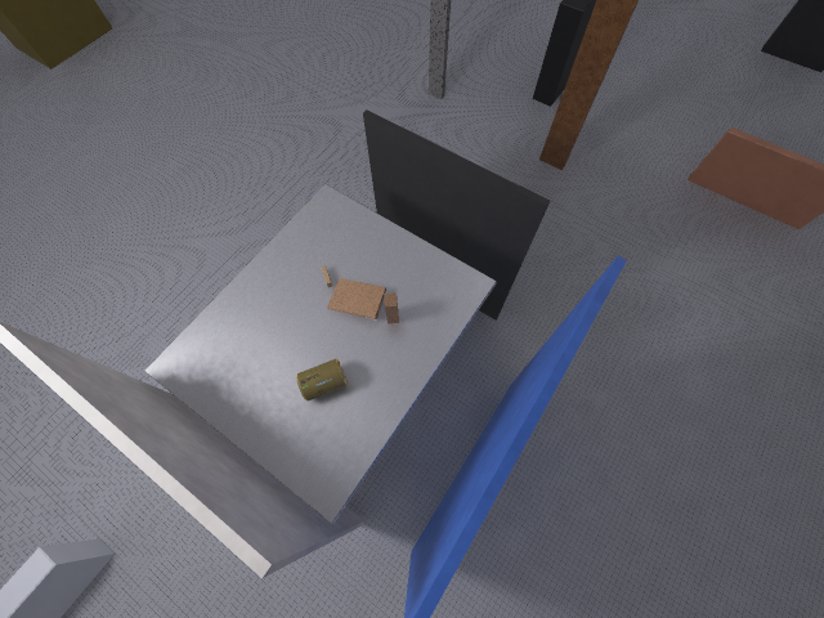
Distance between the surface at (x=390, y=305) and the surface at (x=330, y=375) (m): 0.23 m
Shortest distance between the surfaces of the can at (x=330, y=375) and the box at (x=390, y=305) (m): 0.17 m
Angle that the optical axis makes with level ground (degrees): 66 degrees
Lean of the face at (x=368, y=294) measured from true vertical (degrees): 82 degrees
